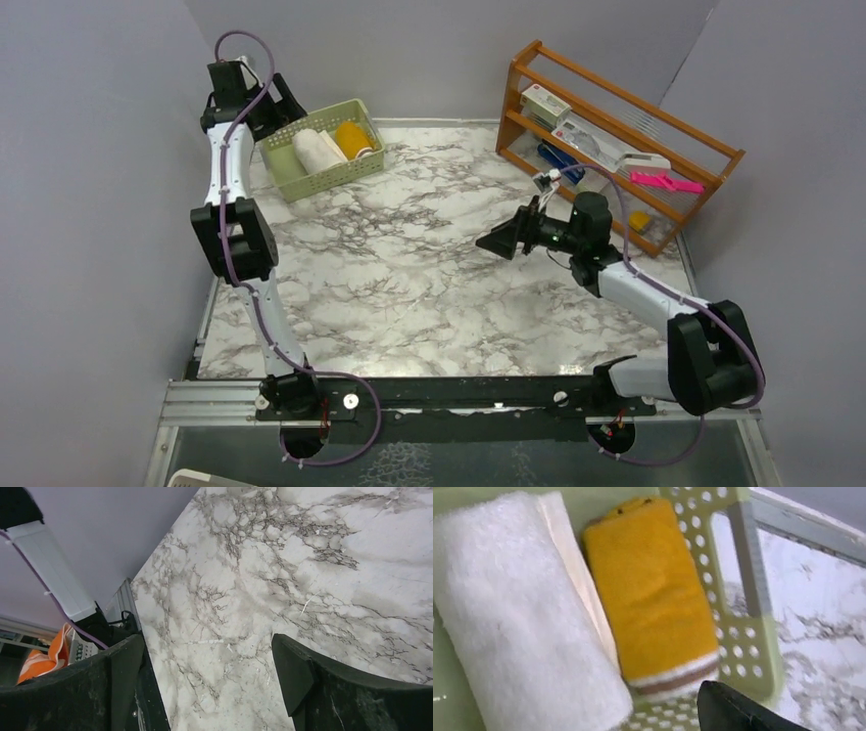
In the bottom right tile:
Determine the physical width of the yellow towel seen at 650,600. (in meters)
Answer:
0.071 m
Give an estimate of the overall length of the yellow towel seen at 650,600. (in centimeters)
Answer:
13.0 cm
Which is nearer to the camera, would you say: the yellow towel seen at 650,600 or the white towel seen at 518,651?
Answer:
The white towel
